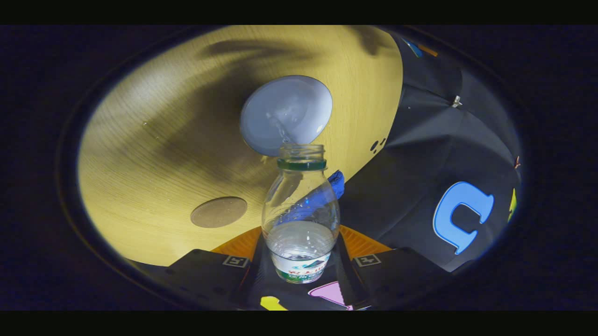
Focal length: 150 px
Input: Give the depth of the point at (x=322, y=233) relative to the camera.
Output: ~10.0 centimeters
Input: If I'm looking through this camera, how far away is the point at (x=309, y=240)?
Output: ~9.8 centimeters
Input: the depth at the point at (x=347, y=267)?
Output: ~7.5 centimeters
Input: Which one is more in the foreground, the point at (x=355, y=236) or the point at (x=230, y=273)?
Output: The point at (x=230, y=273)
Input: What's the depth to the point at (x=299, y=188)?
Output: ~9.8 centimeters
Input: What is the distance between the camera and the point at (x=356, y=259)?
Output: ~7.4 centimeters
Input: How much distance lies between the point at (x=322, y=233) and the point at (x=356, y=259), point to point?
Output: ~3.3 centimeters
